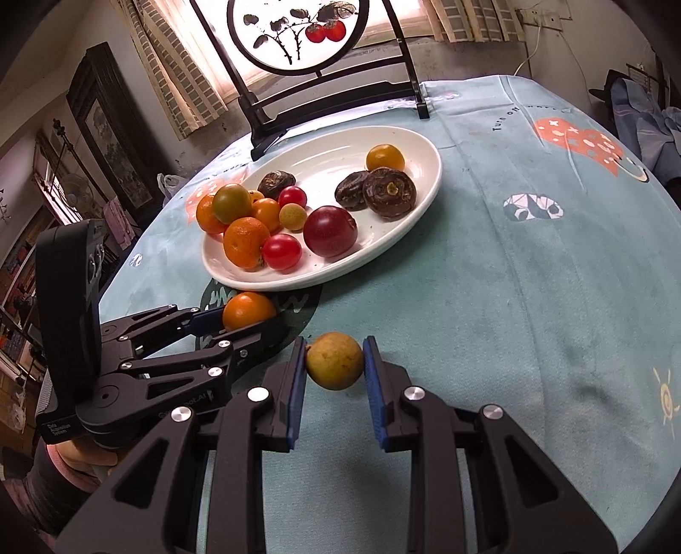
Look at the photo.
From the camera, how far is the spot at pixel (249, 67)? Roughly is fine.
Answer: ~90cm
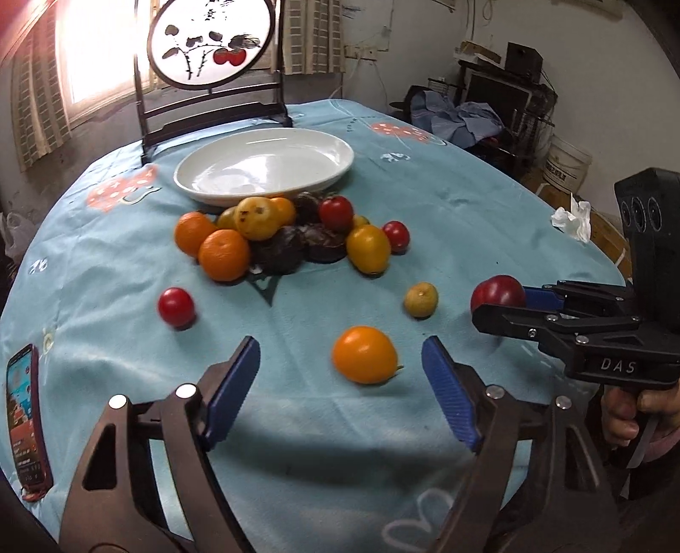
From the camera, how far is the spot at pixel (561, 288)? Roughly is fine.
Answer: ~14cm
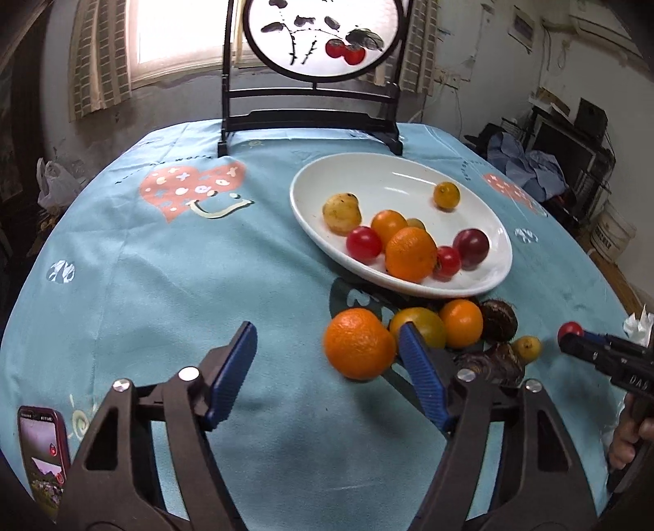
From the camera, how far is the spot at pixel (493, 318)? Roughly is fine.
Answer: ~16cm
